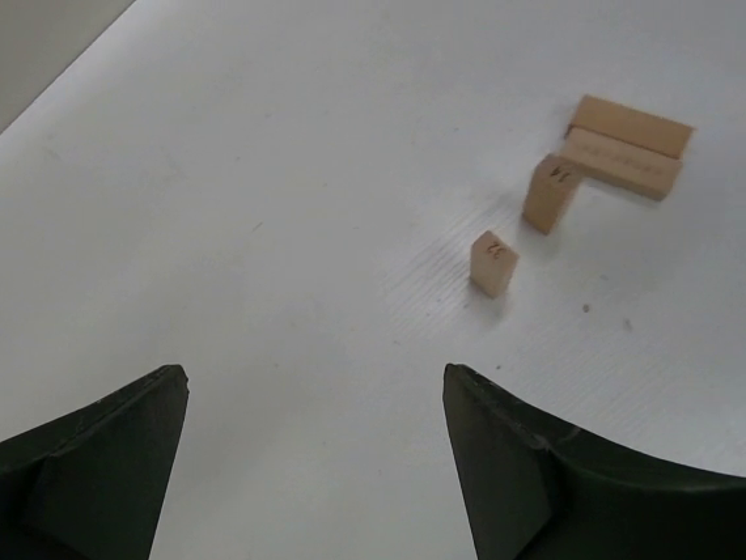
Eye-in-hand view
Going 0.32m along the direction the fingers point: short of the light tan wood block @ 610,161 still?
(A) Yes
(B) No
(B)
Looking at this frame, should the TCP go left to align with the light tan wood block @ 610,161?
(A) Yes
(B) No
(B)
